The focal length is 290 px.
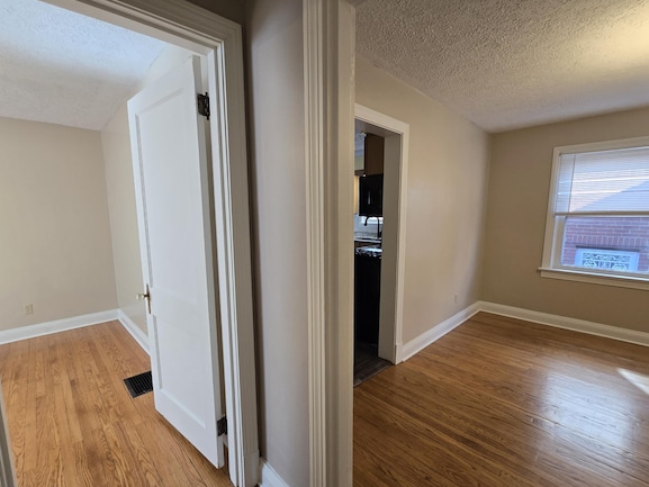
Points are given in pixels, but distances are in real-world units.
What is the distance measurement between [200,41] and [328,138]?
2.27 ft

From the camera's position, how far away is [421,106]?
2589mm

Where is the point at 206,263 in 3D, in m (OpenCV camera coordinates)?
(-0.57, 0.10, 1.37)

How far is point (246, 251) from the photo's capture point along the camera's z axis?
129 centimetres

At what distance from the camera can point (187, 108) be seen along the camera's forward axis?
4.48 feet

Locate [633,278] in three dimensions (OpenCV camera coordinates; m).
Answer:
(3.24, 0.37, 3.18)

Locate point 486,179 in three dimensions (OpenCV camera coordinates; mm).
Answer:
(2128, -843, 3942)

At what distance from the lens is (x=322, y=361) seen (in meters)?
1.06

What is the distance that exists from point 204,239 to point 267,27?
918mm

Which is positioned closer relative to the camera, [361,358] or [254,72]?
[254,72]

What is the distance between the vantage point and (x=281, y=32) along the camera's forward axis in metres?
1.08

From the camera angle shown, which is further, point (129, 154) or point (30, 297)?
point (30, 297)

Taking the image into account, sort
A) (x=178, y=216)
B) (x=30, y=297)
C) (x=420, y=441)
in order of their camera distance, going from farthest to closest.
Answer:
1. (x=30, y=297)
2. (x=420, y=441)
3. (x=178, y=216)

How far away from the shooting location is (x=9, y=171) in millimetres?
2959

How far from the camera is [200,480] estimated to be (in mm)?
1467

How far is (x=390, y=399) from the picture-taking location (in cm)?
220

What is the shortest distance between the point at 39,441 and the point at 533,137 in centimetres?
534

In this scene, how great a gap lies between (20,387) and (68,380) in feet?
1.04

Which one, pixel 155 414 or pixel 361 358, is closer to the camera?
pixel 155 414

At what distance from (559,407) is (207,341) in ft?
8.17

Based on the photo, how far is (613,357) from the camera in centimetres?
288

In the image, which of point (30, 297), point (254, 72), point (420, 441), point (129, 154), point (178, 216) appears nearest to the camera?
point (254, 72)

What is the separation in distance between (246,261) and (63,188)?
11.2 ft
